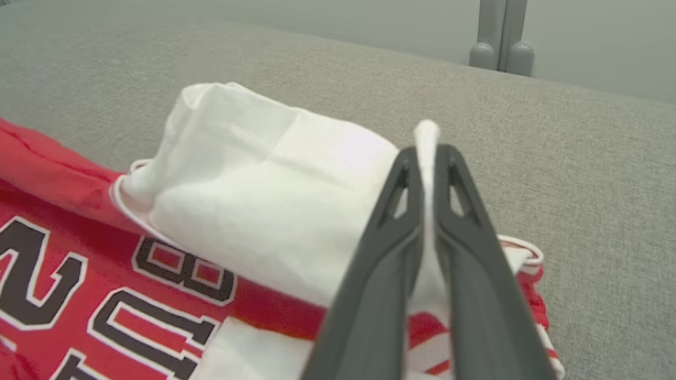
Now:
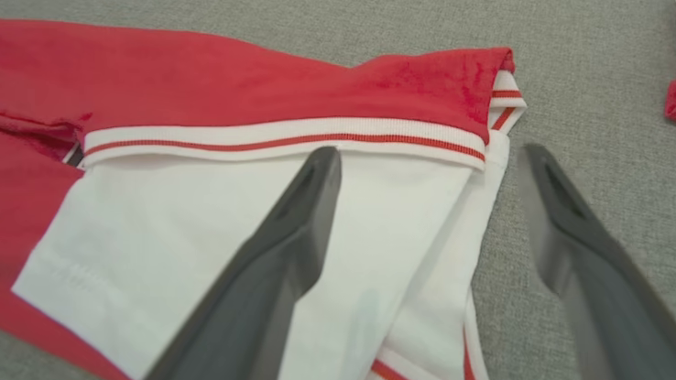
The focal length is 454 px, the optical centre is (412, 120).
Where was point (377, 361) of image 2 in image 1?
out of view
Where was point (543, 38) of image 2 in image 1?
[587, 257]
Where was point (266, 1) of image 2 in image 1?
hidden
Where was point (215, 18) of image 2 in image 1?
hidden
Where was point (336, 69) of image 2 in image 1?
hidden
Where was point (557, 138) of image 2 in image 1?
out of view
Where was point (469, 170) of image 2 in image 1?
out of view
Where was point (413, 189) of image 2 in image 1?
out of view
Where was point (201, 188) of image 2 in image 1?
out of view
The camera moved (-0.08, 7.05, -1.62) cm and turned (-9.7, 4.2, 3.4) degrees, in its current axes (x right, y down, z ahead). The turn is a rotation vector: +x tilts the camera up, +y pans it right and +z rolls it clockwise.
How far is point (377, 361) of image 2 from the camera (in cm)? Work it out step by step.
Match in image 1: out of view, so can't triangulate
Estimated depth ≈ 12.9 cm
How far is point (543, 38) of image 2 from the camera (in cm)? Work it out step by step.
Match in image 1: (587, 257)
Lens distortion: small
With the camera's turn undone = (587, 257) rotated by (9.7, -4.2, -3.4) degrees = (550, 165)
Disparity in y = 165 − 38 = 127 px
Pixels from centre = 165 − 120 = 45 px
Depth = (focal length × move down − pixels from centre × move ahead) ÷ disparity = (454 × 7.05 − 45 × (-1.62)) ÷ 127 = (3200.7 − (-72.9)) ÷ 127 = 3273.6 ÷ 127 = 25.8 cm
